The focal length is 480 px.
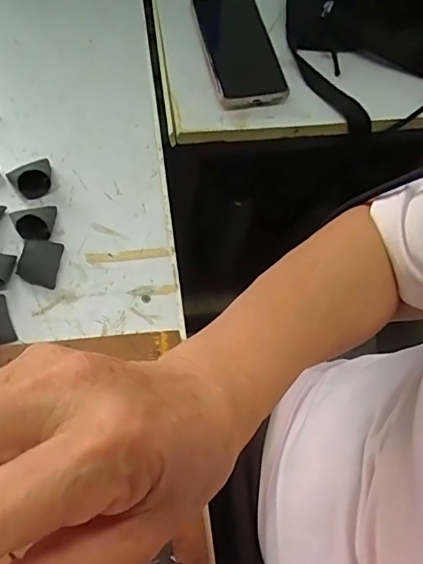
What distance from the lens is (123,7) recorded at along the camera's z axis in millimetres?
571

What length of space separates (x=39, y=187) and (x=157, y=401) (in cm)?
36.4

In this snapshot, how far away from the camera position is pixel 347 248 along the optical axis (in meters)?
0.28

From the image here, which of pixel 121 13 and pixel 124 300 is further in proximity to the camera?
pixel 121 13

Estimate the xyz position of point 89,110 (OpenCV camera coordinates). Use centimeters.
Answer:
(-12.8, -17.9, 50.8)

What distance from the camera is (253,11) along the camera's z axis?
1.838 ft

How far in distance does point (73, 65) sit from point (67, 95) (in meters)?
0.04

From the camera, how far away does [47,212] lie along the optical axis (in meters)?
0.44

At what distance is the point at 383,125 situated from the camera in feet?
1.78

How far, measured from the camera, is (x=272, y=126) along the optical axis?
51.7cm

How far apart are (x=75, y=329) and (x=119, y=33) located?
1.151ft

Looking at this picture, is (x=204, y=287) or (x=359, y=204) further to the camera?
(x=204, y=287)

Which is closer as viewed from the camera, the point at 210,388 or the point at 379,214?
the point at 210,388

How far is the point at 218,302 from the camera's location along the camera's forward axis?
1.06 meters

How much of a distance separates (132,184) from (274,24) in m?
0.25

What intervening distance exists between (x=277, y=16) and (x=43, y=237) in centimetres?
36.8

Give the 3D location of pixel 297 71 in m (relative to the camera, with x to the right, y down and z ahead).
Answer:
(0.090, -0.224, 0.539)

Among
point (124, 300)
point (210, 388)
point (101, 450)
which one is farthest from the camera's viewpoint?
point (124, 300)

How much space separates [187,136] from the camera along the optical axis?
19.87 inches

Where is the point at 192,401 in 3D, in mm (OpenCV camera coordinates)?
(-7, 41, 161)

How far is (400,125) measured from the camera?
546mm

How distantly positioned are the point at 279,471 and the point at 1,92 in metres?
0.46

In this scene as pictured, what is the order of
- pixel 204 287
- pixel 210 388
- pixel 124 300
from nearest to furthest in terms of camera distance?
pixel 210 388 < pixel 124 300 < pixel 204 287
